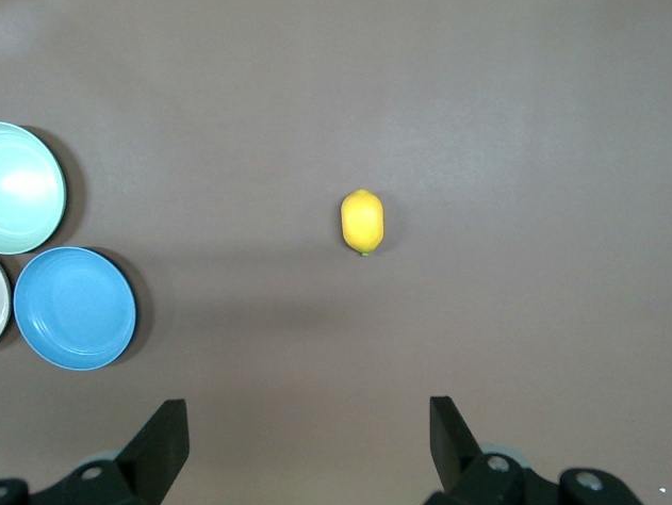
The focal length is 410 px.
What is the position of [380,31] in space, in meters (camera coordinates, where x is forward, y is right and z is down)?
(0.564, 0.061, -0.304)

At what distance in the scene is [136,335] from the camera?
654 mm

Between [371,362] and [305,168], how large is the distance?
0.31m

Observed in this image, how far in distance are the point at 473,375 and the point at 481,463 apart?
55.2 cm

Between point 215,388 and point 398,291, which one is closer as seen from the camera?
point 398,291

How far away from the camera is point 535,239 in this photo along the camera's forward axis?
0.58 m

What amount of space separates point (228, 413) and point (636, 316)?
629 millimetres

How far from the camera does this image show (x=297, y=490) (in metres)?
0.67

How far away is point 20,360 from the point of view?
679 mm

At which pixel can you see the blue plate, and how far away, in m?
(76, 308), 0.649 m

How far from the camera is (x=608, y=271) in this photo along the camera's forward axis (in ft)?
1.90

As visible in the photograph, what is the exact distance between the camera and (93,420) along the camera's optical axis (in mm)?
682

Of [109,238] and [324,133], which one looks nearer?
[324,133]

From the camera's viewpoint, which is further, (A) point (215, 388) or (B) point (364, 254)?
(A) point (215, 388)

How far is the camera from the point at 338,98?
581 millimetres

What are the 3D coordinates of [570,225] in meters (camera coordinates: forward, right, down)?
(0.575, 0.329, -0.038)

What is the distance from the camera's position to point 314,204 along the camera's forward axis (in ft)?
1.98

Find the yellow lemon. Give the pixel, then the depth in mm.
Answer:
(362, 222), 550 mm

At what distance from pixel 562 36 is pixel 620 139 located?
0.16m
